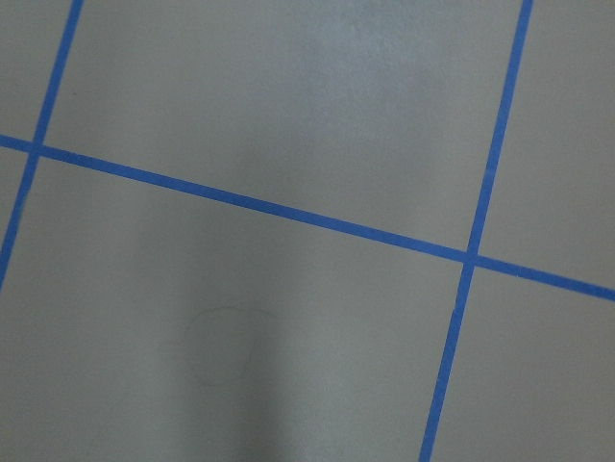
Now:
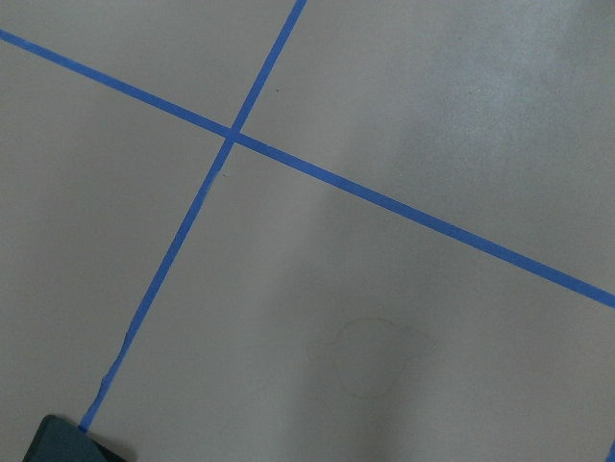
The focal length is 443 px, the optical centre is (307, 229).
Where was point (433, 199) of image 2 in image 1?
[254, 182]
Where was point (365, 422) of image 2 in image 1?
[227, 406]
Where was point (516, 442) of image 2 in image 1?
[363, 388]
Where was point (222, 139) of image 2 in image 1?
[25, 154]
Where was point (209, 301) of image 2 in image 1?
[48, 328]
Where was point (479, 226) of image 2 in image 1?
[300, 200]
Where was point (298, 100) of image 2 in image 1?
[99, 101]
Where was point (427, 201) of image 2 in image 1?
[248, 184]
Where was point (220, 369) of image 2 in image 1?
[74, 392]
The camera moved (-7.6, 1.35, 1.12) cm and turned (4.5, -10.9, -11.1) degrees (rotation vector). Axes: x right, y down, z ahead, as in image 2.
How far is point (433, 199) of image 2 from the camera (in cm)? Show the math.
In image 1: (254, 182)
Lens distortion: small
Corrected for the turn = (254, 182) rotated by (-4.5, 10.9, 11.1) degrees = (345, 216)
Disparity in x = 345 - 433 = -88 px
Pixels from centre = 345 - 307 = 38 px
Depth = (focal length · move right - pixels from centre · move ahead) / disparity = (443 · (-7.6) - 38 · 1.12) / (-88) = (-3366.8 - 42.56) / (-88) = -3409.36 / (-88) = 38.7 cm
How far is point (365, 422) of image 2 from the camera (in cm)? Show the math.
In image 1: (227, 406)
Lens distortion: small
Corrected for the turn = (227, 406) rotated by (-4.5, 10.9, 11.1) degrees = (274, 432)
Disparity in x = 274 - 365 = -91 px
Pixels from centre = 274 - 307 = -33 px
Depth = (focal length · move right - pixels from centre · move ahead) / disparity = (443 · (-7.6) - (-33) · 1.12) / (-91) = (-3366.8 - (-36.96)) / (-91) = -3329.84 / (-91) = 36.6 cm
